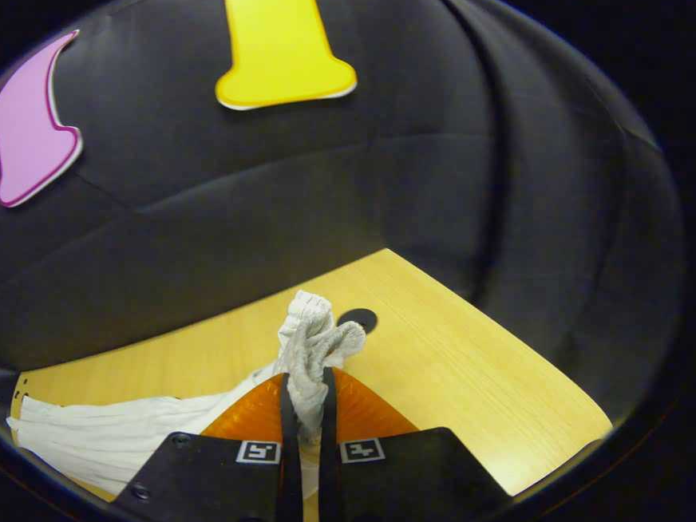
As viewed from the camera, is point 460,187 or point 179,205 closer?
point 179,205

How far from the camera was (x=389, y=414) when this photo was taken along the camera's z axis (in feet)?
0.287

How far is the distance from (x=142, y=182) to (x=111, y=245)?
10.5 centimetres

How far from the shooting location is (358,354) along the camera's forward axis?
291 mm

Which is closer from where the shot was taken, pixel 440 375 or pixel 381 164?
pixel 440 375

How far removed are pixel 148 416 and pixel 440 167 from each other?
0.621 meters

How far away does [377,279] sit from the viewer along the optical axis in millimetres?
419

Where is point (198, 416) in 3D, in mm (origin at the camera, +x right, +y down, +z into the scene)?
(-163, 208, 207)

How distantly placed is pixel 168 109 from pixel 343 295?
0.374m

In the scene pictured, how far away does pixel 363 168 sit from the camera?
1.155 ft

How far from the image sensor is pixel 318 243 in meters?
0.402

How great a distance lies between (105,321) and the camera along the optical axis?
26.6cm

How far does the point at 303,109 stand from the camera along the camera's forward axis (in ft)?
0.831

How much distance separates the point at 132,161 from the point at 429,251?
50.5 cm

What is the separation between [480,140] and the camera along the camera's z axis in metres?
0.362

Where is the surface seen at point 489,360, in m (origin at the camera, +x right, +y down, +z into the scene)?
(0.166, 0.124, 0.240)

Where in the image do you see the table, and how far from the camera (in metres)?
(471, 398), 0.206 metres

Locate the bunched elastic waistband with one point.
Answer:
[314, 338]

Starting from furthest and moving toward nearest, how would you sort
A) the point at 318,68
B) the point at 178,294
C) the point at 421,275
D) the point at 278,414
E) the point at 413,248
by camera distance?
the point at 413,248
the point at 421,275
the point at 178,294
the point at 318,68
the point at 278,414

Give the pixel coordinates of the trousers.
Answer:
(127, 438)
